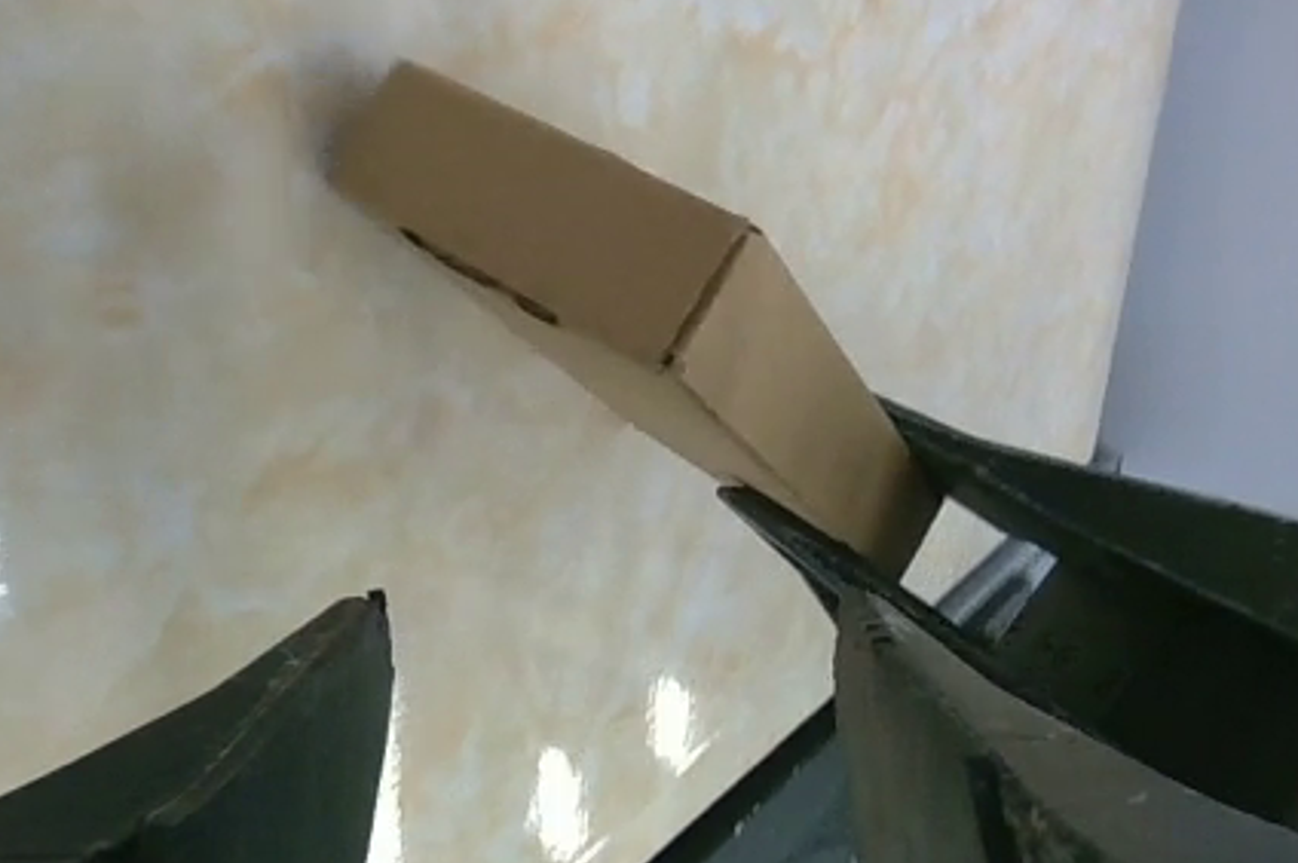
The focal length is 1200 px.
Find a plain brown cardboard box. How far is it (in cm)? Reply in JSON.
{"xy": [656, 295], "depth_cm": 17.2}
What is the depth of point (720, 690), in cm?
41.4
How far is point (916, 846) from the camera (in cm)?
11.0
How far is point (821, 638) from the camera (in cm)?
47.8
